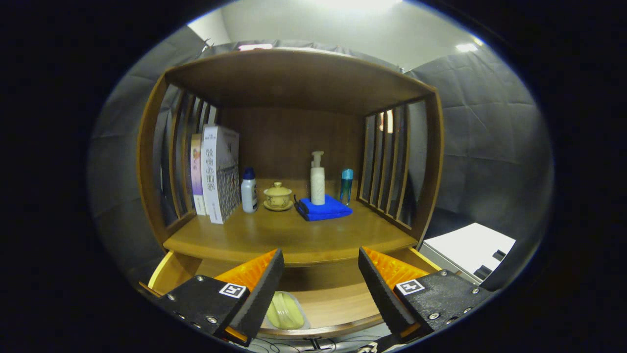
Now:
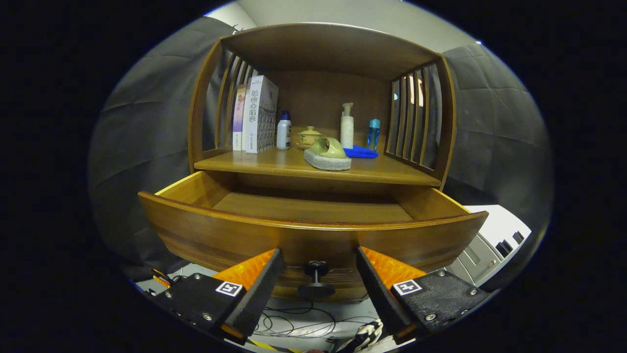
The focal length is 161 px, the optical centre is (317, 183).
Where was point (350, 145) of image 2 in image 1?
[322, 200]
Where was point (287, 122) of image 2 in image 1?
[251, 182]
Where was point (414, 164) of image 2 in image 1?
[390, 219]
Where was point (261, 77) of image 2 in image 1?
[215, 129]
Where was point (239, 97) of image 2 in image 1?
[194, 151]
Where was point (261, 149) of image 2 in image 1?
[227, 217]
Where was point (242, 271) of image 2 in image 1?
on the gripper
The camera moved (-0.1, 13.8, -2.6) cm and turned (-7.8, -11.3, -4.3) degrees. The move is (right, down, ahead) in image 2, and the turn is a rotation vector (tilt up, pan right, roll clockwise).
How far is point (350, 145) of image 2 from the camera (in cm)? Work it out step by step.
In image 1: (322, 200)
Lens distortion: too large to triangulate
Depth ≈ 51.0 cm
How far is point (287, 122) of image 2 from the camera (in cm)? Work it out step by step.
In image 1: (251, 182)
Lens distortion: too large to triangulate
Depth ≈ 44.2 cm
